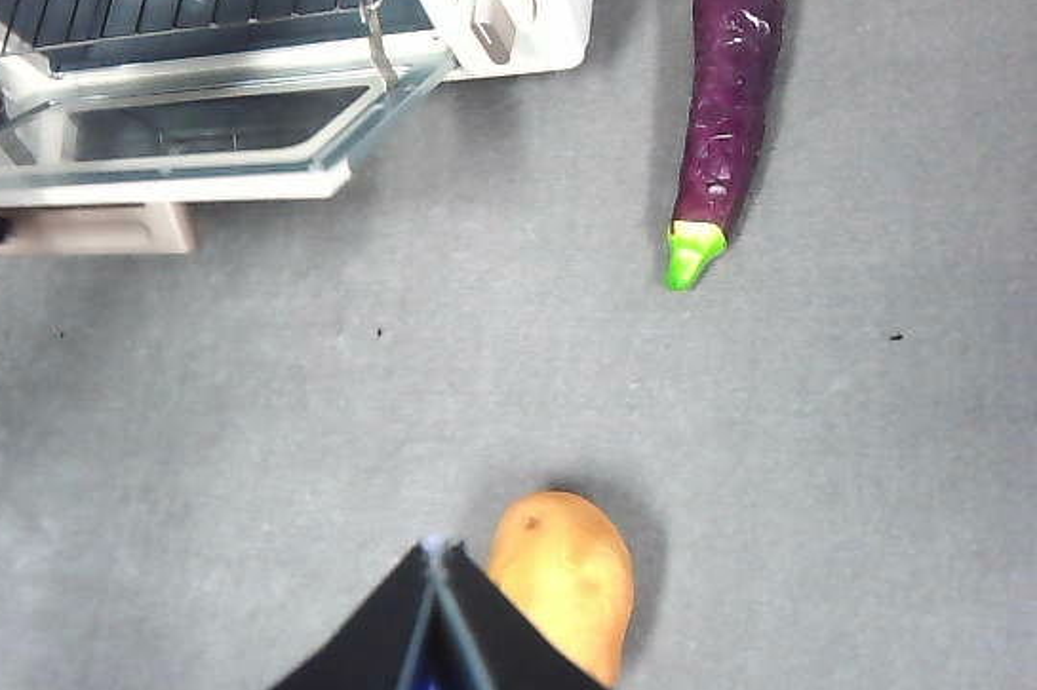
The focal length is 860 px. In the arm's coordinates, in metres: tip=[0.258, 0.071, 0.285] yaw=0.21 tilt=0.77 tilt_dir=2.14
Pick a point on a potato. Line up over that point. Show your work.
Potato: at (566, 582)
Going straight down, the gripper lands at: (638, 656)
Offset right in the picture ≈ -0.021 m
Offset up in the picture ≈ 0.025 m
Picture right, in the arm's axes = (cos(yaw), sin(yaw)) = (cos(0.21), sin(0.21)) = (0.978, 0.208)
Picture up, in the arm's axes = (-sin(yaw), cos(yaw)) = (-0.208, 0.978)
Move = offset right * picture right + offset up * picture up = -0.021 * (0.978, 0.208) + 0.025 * (-0.208, 0.978) = (-0.026, 0.020) m
Target = tip + move = (0.258, 0.071) + (-0.026, 0.020) = (0.232, 0.091) m
Distance to move = sqrt((-0.026)^2 + 0.020^2) = 0.033 m
Lined up before moving (within 0.02 m)? 0.033 >= 0.02, so no
